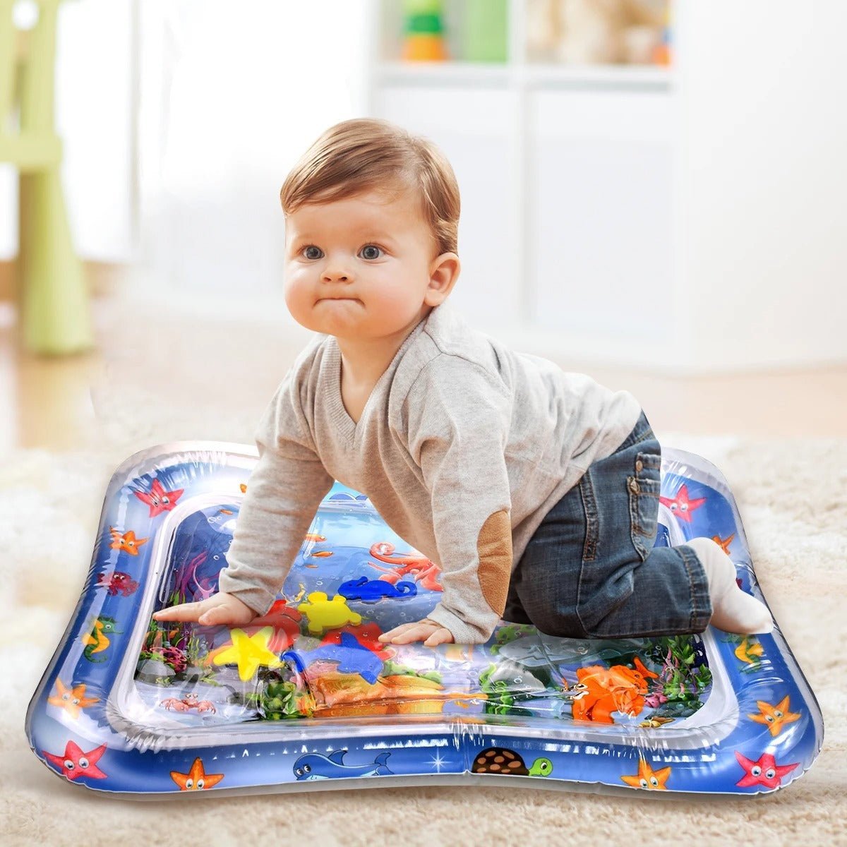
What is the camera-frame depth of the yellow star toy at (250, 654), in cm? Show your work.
Edge pixels: (209, 659), (280, 659)
Actual size parallel to the image plane ≈ 5.4 cm
Size in the image = 280 − 209 = 71 px
Focal length ≈ 2640 px
Distance from the camera = focal length × actual size ÷ size in the image = 2640 × 5.4 ÷ 71 = 200.8 cm
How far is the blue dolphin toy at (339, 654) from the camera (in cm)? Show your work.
Edge pixels: (284, 652), (383, 668)
Actual size parallel to the image plane ≈ 7.6 cm
Size in the image = √((383 − 284)² + (668 − 652)²) = 100 px
Distance from the camera = focal length × actual size ÷ size in the image = 2640 × 7.6 ÷ 100 = 200.6 cm
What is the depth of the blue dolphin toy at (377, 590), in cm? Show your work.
Edge pixels: (339, 587), (416, 591)
Actual size parallel to the image plane ≈ 6.3 cm
Size in the image = √((416 − 339)² + (591 − 587)²) = 77 px
Distance from the camera = focal length × actual size ÷ size in the image = 2640 × 6.3 ÷ 77 = 216.0 cm
